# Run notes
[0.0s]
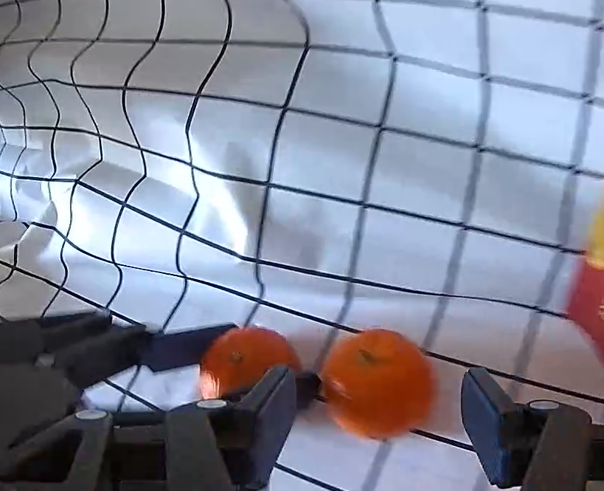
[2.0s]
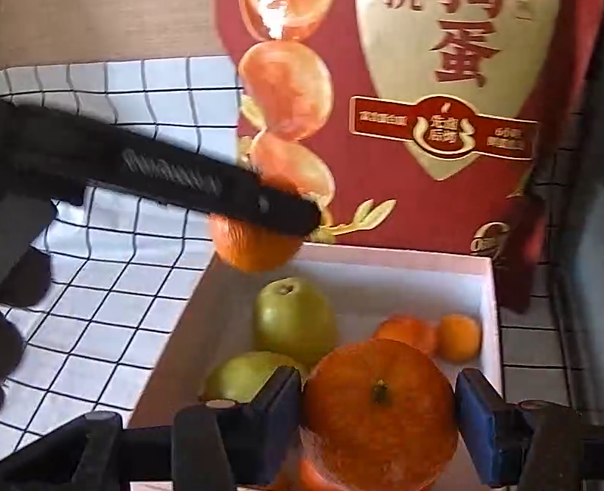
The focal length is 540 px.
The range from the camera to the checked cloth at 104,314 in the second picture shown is 18 in.
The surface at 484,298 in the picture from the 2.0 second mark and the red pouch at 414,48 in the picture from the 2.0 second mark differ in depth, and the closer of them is the red pouch at 414,48 in the picture from the 2.0 second mark.
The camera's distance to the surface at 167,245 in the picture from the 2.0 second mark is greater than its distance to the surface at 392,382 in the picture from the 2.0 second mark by 15 in.
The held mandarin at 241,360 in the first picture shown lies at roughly 9 in from the camera.
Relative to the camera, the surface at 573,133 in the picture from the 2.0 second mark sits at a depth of 14 in.
